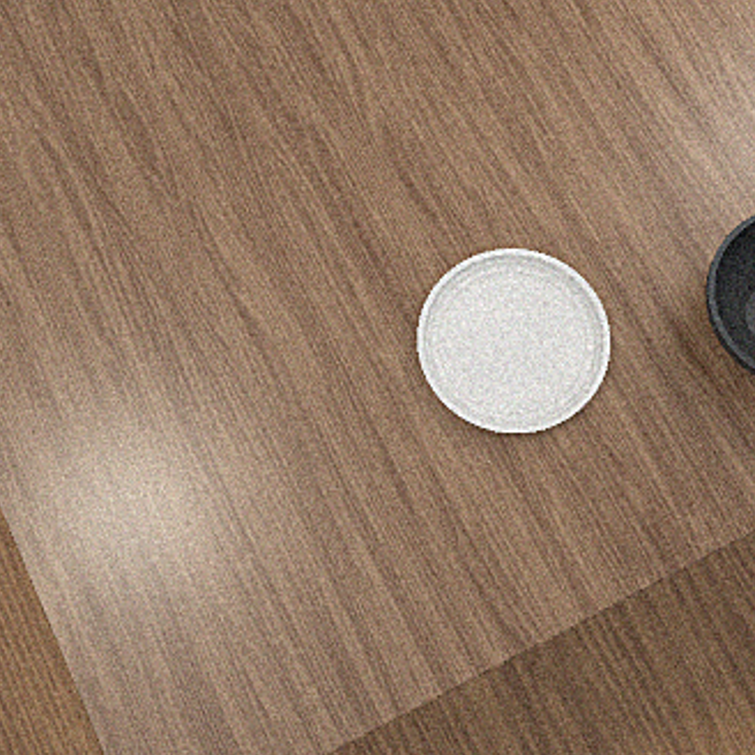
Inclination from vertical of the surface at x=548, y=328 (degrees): 90
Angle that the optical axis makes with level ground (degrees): 76
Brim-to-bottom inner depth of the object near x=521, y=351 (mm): 10
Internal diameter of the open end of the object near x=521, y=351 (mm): 154
